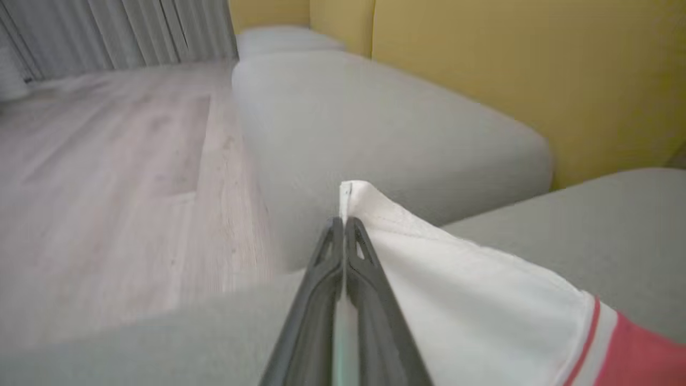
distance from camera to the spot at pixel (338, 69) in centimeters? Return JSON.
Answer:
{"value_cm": 85.3}
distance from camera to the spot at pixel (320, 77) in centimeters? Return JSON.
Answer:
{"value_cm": 76.2}
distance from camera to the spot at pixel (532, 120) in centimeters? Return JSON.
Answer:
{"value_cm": 59.2}
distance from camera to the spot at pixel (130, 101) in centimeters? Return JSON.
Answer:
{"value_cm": 175.4}
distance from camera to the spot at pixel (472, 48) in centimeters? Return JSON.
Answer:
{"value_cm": 71.7}
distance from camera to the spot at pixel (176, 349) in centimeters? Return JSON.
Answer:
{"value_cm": 18.8}
